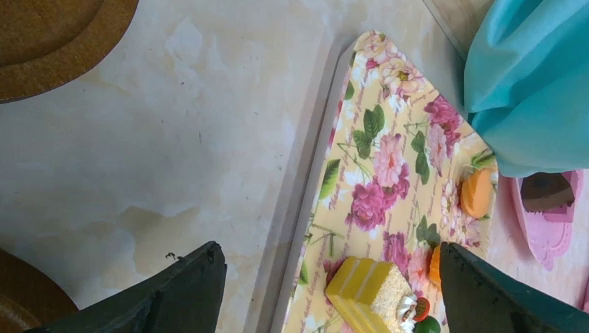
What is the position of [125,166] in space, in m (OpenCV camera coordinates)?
(-0.060, 0.000, 0.161)

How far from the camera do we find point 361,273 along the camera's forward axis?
220 mm

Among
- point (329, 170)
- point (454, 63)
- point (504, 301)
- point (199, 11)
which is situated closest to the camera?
point (504, 301)

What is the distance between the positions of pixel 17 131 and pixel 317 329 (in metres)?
0.16

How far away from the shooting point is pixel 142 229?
0.16 meters

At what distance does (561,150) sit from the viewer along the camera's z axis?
27.2 centimetres

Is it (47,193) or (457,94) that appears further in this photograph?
(457,94)

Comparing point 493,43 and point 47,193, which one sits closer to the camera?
point 47,193

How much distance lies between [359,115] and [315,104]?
33 mm

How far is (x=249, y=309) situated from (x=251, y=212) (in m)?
0.04

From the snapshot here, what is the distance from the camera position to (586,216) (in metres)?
0.68

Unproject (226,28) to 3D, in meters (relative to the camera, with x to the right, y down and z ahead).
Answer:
(-0.029, -0.059, 0.192)

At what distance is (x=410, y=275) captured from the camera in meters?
0.28

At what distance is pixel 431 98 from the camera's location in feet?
0.95

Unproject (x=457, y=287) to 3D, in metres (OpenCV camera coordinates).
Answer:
(0.047, 0.035, 0.120)

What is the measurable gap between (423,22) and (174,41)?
198 mm

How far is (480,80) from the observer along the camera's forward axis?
30.8 cm

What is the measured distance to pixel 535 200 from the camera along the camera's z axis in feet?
1.41

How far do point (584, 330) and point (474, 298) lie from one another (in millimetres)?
38

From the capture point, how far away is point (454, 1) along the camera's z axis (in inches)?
11.64

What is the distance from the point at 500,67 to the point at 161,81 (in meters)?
0.23

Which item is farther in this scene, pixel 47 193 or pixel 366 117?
pixel 366 117

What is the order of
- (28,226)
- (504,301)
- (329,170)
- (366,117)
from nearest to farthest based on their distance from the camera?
(504,301) → (28,226) → (329,170) → (366,117)
